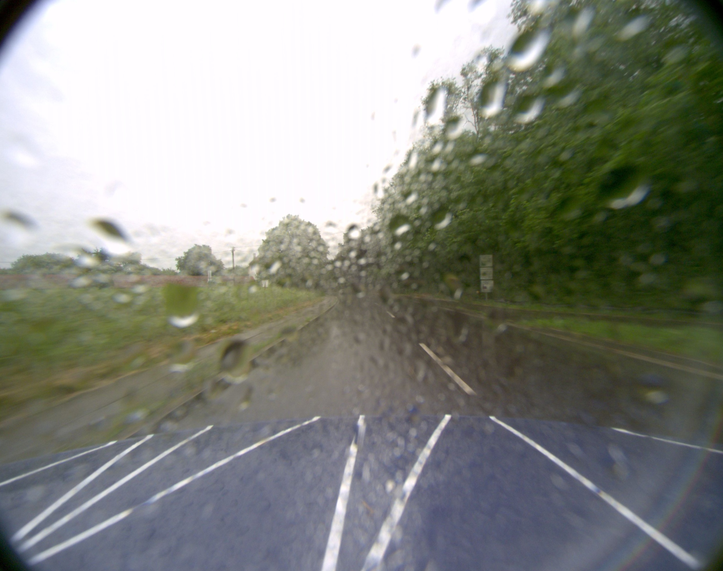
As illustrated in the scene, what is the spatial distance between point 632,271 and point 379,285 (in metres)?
46.2

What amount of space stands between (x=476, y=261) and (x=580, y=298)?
25.1ft

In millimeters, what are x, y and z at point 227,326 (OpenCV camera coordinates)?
(-4941, 1402, 9281)

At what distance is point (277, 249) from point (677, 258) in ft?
168

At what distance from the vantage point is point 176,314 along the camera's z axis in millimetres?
8218

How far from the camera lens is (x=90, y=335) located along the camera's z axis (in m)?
5.46

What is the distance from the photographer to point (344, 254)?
240ft

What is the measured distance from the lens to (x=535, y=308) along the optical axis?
12.1 meters

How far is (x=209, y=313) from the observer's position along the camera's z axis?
951cm

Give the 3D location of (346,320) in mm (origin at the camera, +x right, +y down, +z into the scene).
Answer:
(-824, 1578, 12589)

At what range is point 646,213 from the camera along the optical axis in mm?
8308

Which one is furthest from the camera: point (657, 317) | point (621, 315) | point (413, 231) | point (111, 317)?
point (413, 231)

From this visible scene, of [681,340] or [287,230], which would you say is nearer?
[681,340]

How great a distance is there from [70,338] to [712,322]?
15979 millimetres

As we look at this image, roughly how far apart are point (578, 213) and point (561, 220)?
59 cm

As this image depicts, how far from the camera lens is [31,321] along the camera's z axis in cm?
505

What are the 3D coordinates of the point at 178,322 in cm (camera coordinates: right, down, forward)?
(-539, 102, 744)

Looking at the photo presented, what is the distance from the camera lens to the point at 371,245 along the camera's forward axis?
5561 centimetres

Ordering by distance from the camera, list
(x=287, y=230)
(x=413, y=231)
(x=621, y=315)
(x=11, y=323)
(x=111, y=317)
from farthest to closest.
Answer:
(x=287, y=230), (x=413, y=231), (x=621, y=315), (x=111, y=317), (x=11, y=323)

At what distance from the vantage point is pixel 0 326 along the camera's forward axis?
4.41 metres

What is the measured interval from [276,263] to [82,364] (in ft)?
148

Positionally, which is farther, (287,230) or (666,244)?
(287,230)

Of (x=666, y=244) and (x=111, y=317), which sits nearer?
(x=111, y=317)
